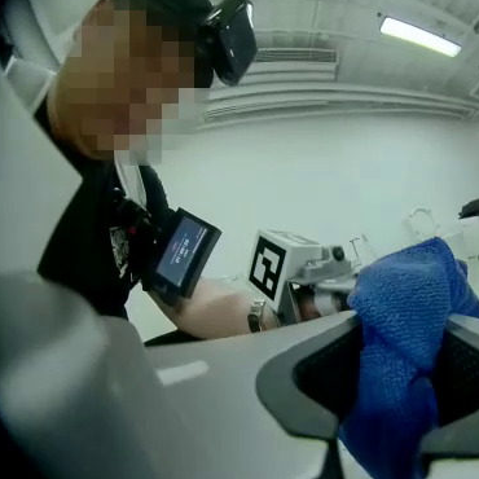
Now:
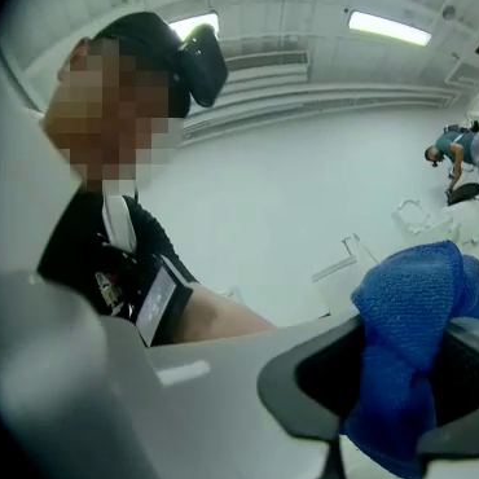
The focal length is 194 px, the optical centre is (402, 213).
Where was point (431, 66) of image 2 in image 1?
[457, 78]
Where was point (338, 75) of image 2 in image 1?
[365, 77]
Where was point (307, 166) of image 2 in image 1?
[325, 163]
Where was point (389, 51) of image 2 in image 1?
[417, 58]
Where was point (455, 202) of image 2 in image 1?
[466, 216]
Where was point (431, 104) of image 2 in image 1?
[453, 115]
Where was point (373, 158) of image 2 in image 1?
[390, 163]
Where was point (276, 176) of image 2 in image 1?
[293, 170]
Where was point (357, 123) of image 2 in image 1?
[379, 127]
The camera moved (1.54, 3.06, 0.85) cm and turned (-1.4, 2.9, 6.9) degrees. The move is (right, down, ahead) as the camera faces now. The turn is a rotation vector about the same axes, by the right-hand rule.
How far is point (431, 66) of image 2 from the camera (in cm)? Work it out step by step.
Same point in image 1: (457, 78)
Lens distortion: too large to triangulate
Depth ≈ 295.2 cm
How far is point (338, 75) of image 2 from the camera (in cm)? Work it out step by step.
Same point in image 1: (365, 77)
Lens distortion: too large to triangulate
Depth ≈ 239.6 cm
